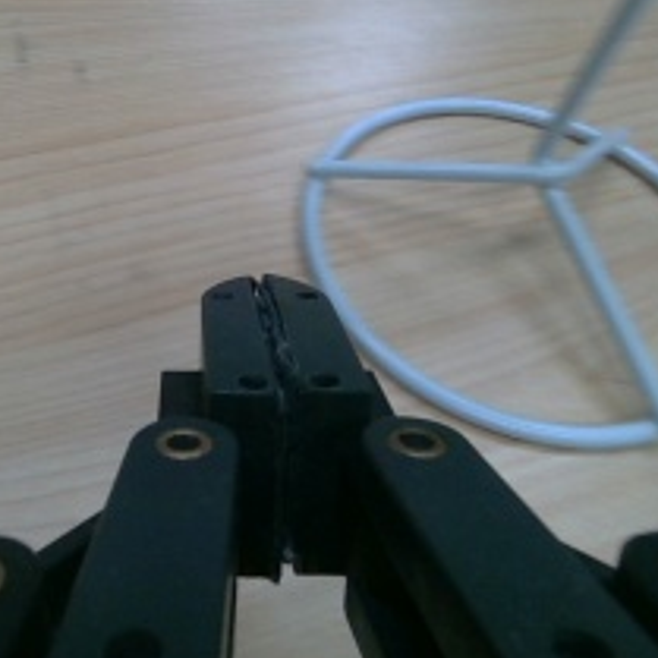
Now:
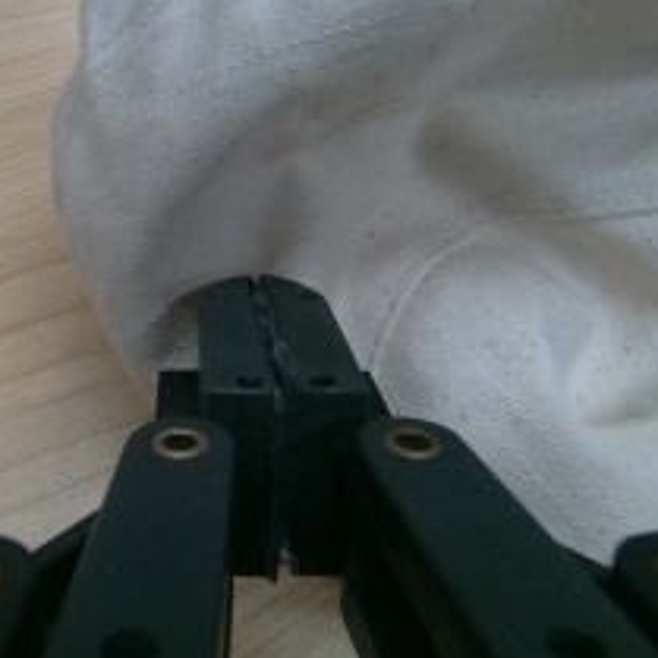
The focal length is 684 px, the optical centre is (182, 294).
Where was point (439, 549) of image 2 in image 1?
on the gripper
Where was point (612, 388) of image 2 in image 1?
out of view
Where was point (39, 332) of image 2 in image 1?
out of view
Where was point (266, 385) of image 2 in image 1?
on the gripper
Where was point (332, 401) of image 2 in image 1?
on the gripper
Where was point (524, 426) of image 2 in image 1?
out of view
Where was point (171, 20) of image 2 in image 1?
out of view
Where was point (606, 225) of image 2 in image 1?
out of view
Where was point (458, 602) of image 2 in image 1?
on the gripper
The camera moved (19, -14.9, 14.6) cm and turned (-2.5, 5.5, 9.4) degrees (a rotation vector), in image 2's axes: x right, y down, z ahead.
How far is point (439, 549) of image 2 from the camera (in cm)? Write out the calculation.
In image 1: it moves with the camera, so can't triangulate
Depth by eye ≈ 5.7 cm
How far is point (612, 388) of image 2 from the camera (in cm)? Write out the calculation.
In image 1: out of view, so can't triangulate
Depth by eye ≈ 14.5 cm
